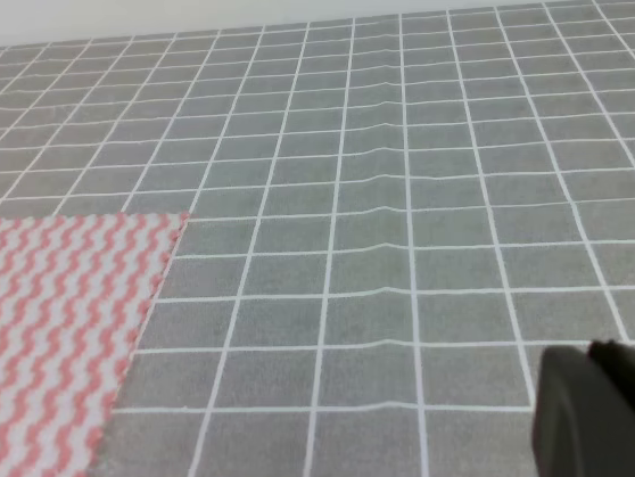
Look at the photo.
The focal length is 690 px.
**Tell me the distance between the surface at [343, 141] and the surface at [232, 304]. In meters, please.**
0.178 m

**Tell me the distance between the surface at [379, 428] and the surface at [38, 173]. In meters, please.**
0.327 m

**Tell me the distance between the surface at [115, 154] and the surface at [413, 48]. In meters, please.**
0.274 m

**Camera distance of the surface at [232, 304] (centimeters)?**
34.7 cm

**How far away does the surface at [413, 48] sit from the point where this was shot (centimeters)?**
60.8 cm

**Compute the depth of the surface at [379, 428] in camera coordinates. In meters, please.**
0.277 m

